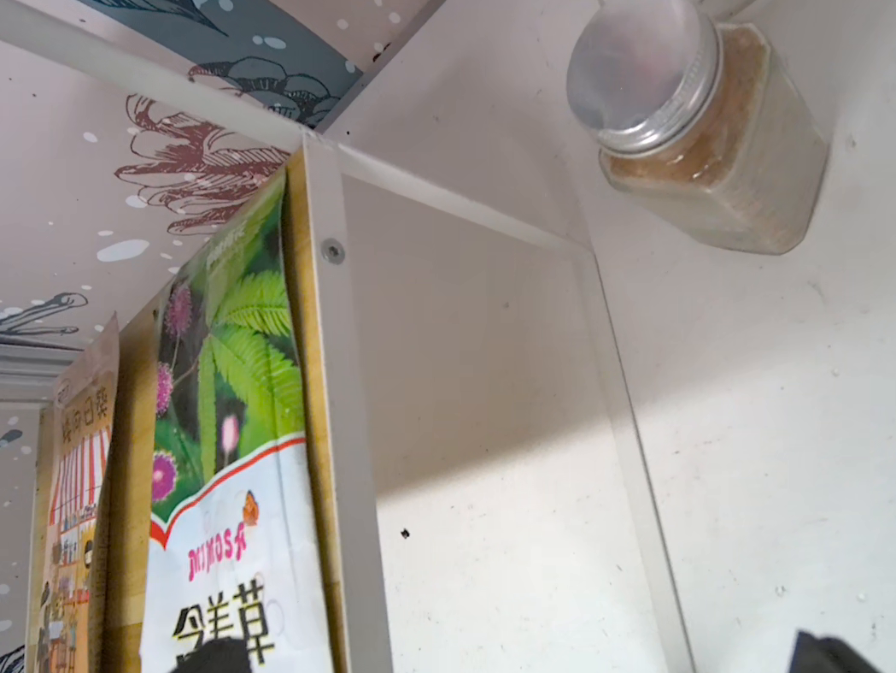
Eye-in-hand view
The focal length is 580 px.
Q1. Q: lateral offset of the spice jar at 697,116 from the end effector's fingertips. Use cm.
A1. right by 4.8

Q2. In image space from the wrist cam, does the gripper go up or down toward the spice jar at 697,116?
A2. up

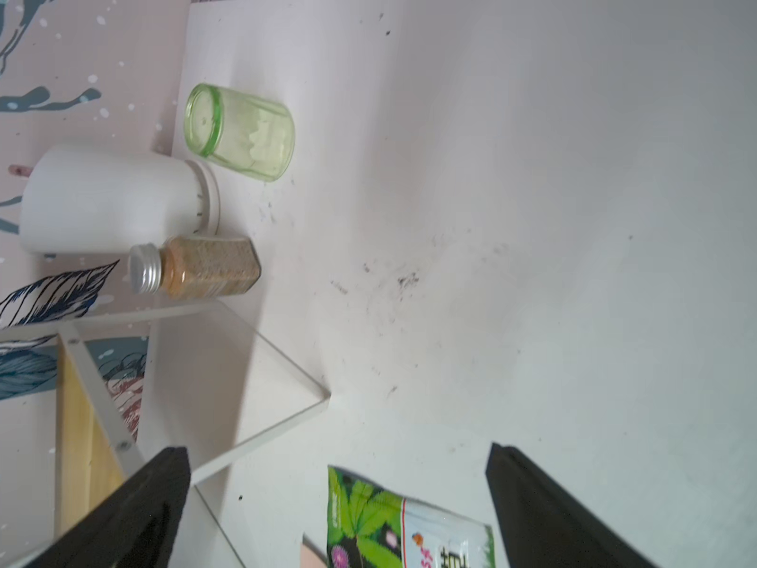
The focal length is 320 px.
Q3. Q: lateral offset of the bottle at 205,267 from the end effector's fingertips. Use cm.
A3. left by 12.8

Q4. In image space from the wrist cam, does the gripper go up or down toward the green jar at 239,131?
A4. up

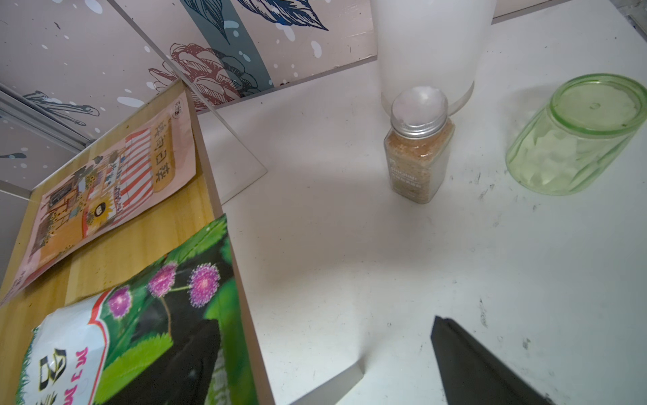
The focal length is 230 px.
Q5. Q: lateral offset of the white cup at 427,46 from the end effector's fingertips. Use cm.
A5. right by 9.3

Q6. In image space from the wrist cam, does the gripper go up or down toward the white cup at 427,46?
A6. up

